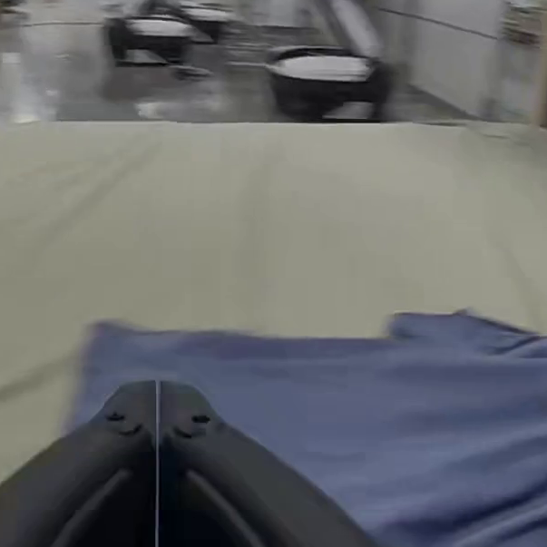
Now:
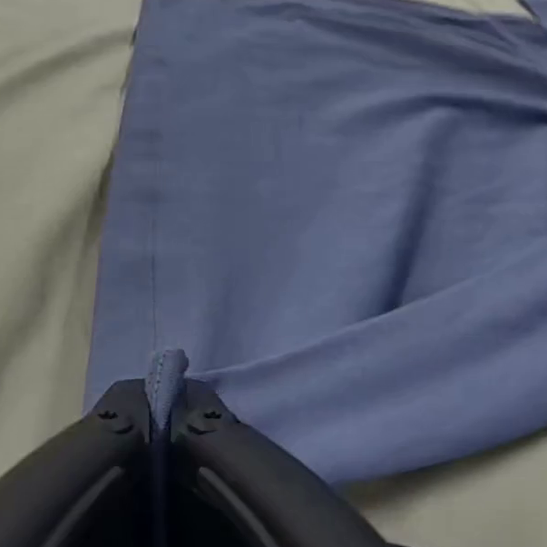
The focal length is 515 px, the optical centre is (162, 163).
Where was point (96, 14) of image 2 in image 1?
[32, 344]
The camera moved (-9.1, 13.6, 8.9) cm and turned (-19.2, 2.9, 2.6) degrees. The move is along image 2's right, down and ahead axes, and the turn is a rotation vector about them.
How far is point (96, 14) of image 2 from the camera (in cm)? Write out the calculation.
Same point in image 1: (32, 344)
Lens distortion: too large to triangulate
Depth by eye ≈ 39.4 cm
